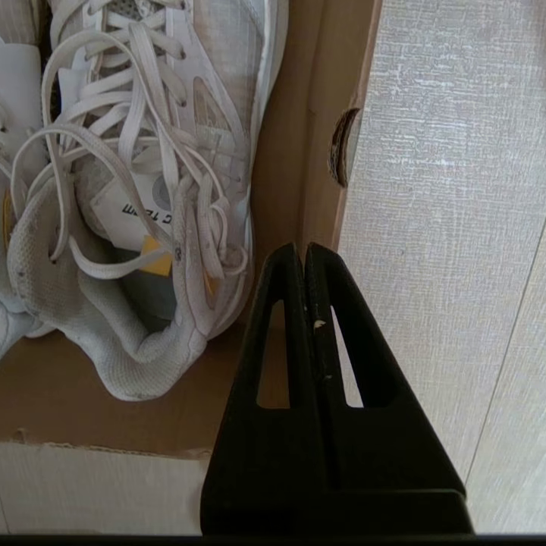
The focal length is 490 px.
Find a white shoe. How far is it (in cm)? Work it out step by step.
Pixel: (164, 67)
Edge pixels: (15, 172), (248, 205)
Apparent span = √((248 - 15)² + (205 - 172)²) = 235 px
True span ≈ 10.5 cm
Distance from the camera = focal length · true span / apparent span = 490 · 10.5 / 235 = 21.9 cm
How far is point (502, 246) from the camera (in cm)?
31.9
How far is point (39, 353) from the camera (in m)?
0.290
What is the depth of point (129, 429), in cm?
24.8
